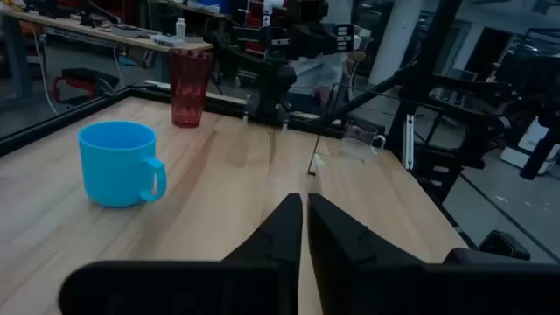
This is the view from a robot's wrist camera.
### to bring the blue mug to the cup, closer to camera or farther from camera?
Farther

### Would the gripper, opening to 2 in, be wide enough for the cup?
No

### hey, quick one: if someone slid the cup over to the handle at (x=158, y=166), would it be getting closer to the camera or farther from it?
Closer

### Within the camera frame, is the handle situated up or down from the cup?
Down

### For grasp planning: is the width of the blue mug less than 5 in?
Yes

